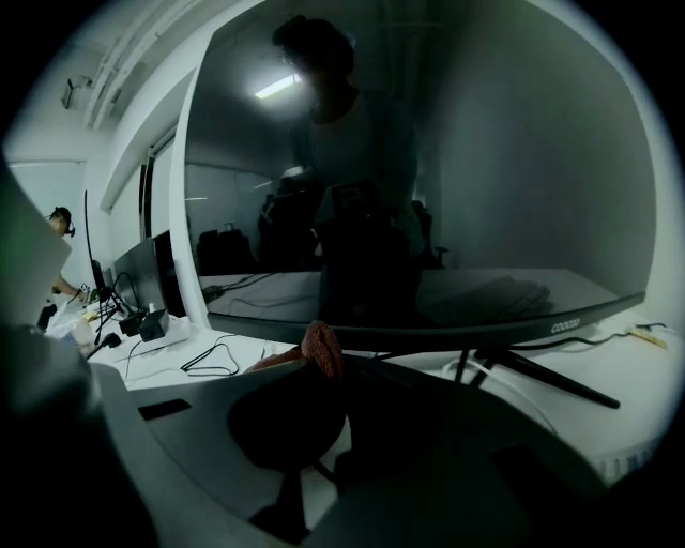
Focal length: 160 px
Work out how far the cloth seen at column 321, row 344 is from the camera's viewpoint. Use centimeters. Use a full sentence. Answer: The distance from the camera to the cloth seen at column 321, row 344 is 8.9 centimeters.
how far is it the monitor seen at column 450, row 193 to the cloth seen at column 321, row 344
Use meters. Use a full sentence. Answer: The distance from the monitor seen at column 450, row 193 to the cloth seen at column 321, row 344 is 0.103 meters.
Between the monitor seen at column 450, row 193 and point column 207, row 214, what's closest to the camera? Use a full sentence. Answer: Checking the monitor seen at column 450, row 193 against point column 207, row 214, the one with less depth is the monitor seen at column 450, row 193.
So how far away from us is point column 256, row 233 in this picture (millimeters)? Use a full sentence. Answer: From where the picture was taken, point column 256, row 233 is about 92 millimeters away.
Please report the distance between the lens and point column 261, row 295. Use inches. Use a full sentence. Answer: From where the picture was taken, point column 261, row 295 is about 4.2 inches away.
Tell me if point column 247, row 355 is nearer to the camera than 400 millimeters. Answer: Yes
